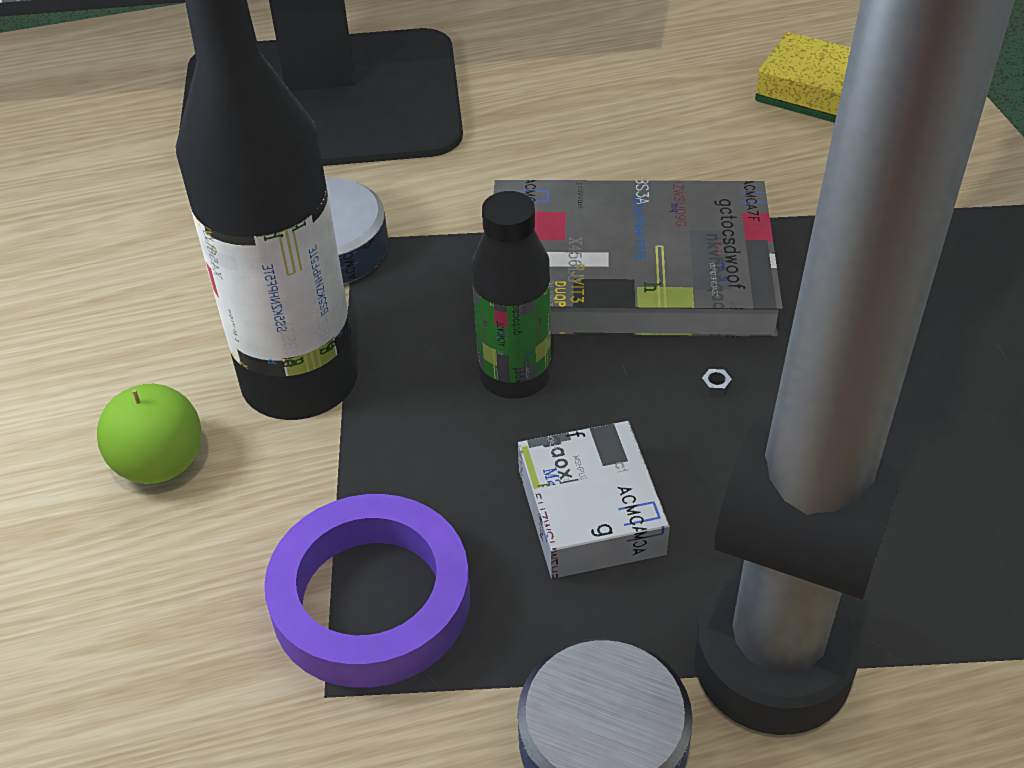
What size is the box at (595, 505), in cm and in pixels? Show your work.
Real span ~ 8.3 cm
Opposite edges: (580, 430), (608, 566)
Span in the image = sqrt((608 - 580)**2 + (566 - 430)**2) = 139 px
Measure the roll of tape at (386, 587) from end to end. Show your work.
Real span ~ 10.7 cm
Opposite edges: (268, 607), (468, 574)
Span in the image = sqrt((468 - 268)**2 + (607 - 574)**2) = 203 px
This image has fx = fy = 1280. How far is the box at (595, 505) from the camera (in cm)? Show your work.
Distance from the camera = focal length * real span / span in the image = 1280 * 8.3 / 139 = 76.4 cm
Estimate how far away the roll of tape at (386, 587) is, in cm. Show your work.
Distance from the camera = focal length * real span / span in the image = 1280 * 10.7 / 203 = 67.5 cm
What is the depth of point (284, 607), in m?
0.678
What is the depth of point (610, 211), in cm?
88.9
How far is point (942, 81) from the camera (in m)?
0.411
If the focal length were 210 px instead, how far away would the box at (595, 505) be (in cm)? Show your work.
Distance from the camera = focal length * real span / span in the image = 210 * 8.3 / 139 = 12.5 cm
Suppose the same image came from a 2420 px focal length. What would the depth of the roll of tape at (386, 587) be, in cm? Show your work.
Distance from the camera = focal length * real span / span in the image = 2420 * 10.7 / 203 = 127.6 cm
